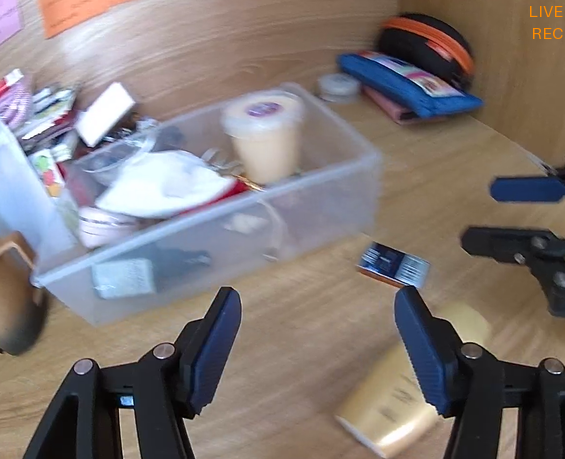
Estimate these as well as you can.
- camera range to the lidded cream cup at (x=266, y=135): 21.9 cm.
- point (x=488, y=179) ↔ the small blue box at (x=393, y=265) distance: 16.9 cm.
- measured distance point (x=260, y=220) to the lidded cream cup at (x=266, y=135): 7.3 cm.
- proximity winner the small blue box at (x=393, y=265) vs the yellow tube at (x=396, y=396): The yellow tube.
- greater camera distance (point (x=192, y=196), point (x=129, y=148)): Point (x=129, y=148).
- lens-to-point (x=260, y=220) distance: 18.6 cm.
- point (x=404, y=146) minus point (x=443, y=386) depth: 25.5 cm.
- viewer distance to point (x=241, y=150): 23.8 cm.
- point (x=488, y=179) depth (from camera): 26.0 cm.
